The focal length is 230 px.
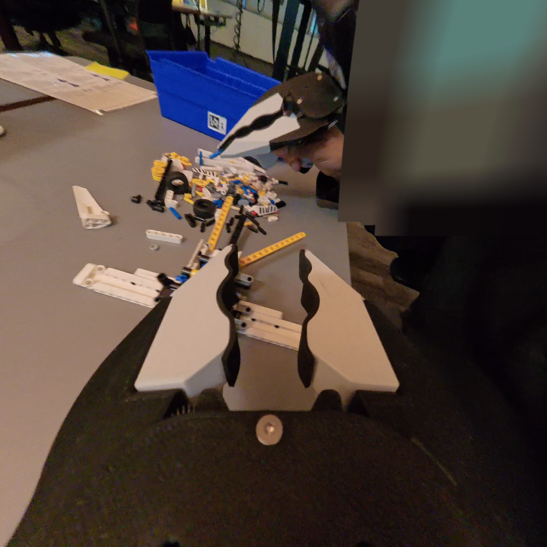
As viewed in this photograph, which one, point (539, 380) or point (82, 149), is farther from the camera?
point (82, 149)

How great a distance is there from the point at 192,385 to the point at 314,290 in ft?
0.194

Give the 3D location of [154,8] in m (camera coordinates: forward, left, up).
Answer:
(1.702, 0.884, 1.962)

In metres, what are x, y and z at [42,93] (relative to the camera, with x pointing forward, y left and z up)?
(0.432, 0.436, 0.339)

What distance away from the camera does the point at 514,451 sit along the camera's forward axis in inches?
6.81

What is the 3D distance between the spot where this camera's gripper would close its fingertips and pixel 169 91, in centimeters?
50.6

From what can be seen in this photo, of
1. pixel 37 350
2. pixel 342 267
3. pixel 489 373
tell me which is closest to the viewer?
pixel 37 350

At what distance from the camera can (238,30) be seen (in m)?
3.933

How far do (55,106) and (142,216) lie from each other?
342 millimetres

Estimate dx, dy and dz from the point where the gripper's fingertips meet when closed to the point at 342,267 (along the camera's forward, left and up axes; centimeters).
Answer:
(17.3, -9.8, -0.7)

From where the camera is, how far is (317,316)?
0.086 meters

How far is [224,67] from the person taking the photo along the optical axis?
568mm

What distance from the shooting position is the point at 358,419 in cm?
5.2

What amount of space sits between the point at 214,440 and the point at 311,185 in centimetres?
48.3

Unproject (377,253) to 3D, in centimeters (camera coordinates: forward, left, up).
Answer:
(161.8, -73.4, 13.8)

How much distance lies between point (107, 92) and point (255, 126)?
0.459 m

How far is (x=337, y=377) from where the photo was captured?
0.065m

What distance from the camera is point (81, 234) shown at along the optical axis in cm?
25.0

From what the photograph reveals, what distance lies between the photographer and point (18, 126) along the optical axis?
346mm

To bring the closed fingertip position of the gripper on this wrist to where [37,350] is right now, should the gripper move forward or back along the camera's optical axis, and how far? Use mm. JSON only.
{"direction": "forward", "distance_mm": 20}

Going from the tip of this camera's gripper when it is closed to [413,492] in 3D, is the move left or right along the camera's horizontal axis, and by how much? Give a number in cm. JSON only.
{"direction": "right", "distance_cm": 2.6}

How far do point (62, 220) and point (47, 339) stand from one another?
0.479ft

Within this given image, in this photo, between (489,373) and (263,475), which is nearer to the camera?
(263,475)

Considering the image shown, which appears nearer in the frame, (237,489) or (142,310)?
(237,489)

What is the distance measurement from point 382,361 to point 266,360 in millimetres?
158

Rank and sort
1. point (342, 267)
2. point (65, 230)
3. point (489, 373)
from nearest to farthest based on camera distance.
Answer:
point (489, 373) < point (65, 230) < point (342, 267)

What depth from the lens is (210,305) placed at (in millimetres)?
90
